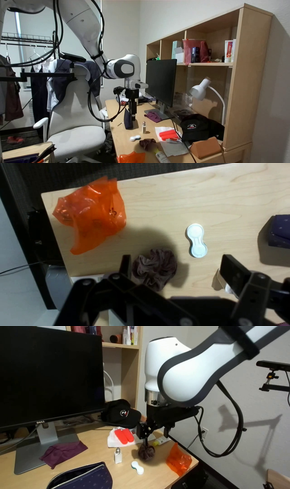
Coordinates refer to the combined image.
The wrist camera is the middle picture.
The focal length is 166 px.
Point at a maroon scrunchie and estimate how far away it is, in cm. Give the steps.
Pixel: (156, 268)
Edge pixels: (144, 256), (170, 279)
Size in the image = √((170 − 144)² + (279 − 256)²) = 35 px
Physical size ≈ 7.2 cm
Depth = focal length × physical size / size in the image = 166 × 7.2 / 35 = 34.1 cm
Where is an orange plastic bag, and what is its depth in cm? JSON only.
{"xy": [95, 215], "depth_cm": 29.4}
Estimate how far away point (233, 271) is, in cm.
13.9
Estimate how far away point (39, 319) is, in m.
1.191
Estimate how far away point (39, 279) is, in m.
1.217
